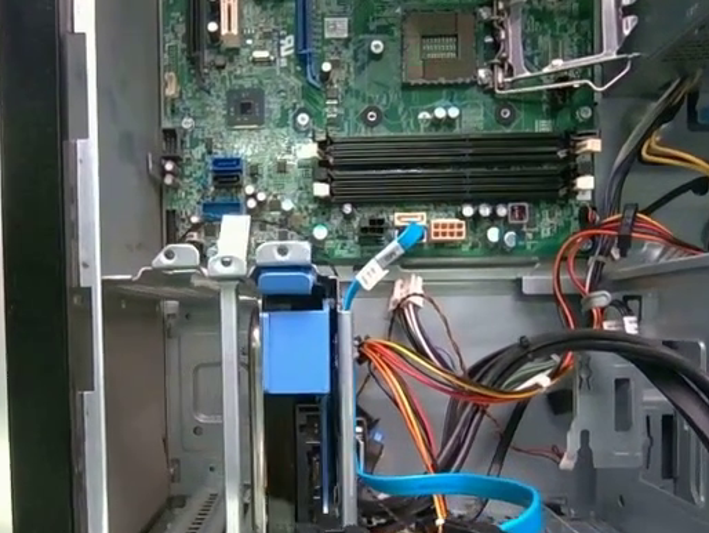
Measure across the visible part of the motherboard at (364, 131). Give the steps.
True span ≈ 23.7 cm
Edges: (164, 131), (592, 131)
Apparent span = 592 - 164 = 428 px
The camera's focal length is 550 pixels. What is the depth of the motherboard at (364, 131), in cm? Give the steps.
Depth = focal length * true span / apparent span = 550 * 23.7 / 428 = 30.5 cm
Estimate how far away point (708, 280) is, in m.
0.220
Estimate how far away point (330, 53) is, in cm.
31.0
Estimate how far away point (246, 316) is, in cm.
18.7
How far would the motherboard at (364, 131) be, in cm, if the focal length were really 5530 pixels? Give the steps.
Depth = focal length * true span / apparent span = 5530 * 23.7 / 428 = 306.2 cm
